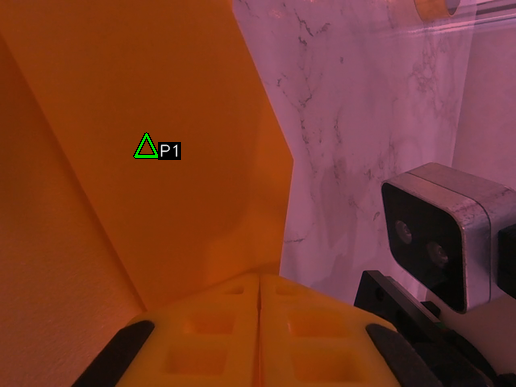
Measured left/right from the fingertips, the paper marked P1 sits 2.7 centimeters to the left.
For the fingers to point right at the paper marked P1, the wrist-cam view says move up.
